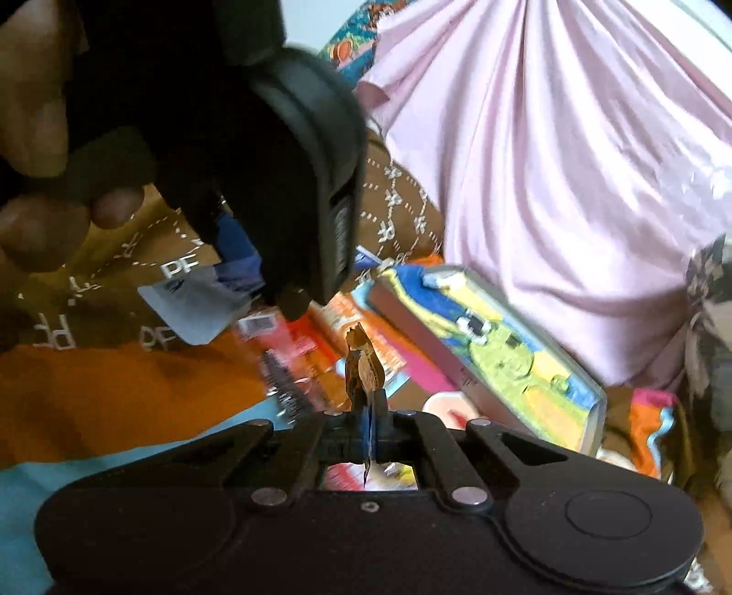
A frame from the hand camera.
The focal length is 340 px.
- farther from viewpoint point <418, 342> vs point <466, 545>: Point <418, 342>.
- distance camera to point <455, 111>: 58.5 cm.
- point <338, 388>-point <278, 137> closer to camera: Point <278, 137>.
- point <584, 137> distance to camera: 52.0 cm.
- point <300, 342> camera depth: 32.5 cm.
